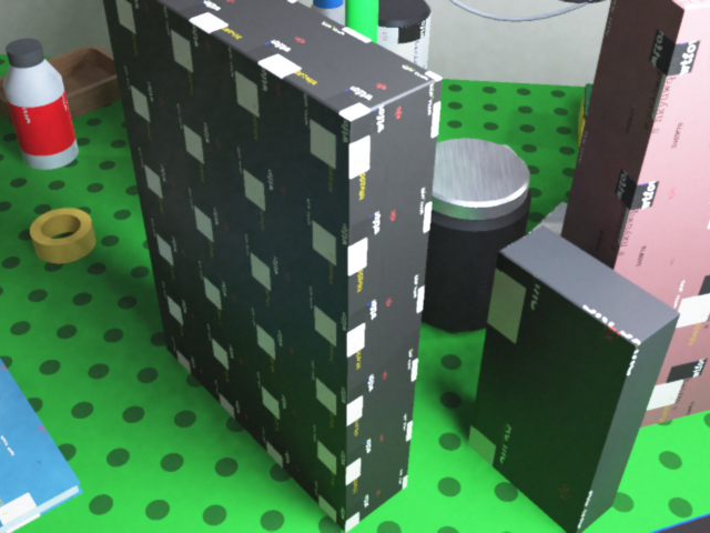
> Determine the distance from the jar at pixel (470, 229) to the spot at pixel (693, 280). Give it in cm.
14.8 cm
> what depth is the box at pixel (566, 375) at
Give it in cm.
47.4 cm
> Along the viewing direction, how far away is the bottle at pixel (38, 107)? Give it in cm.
77.6 cm
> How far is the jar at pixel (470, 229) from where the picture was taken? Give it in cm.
59.5 cm
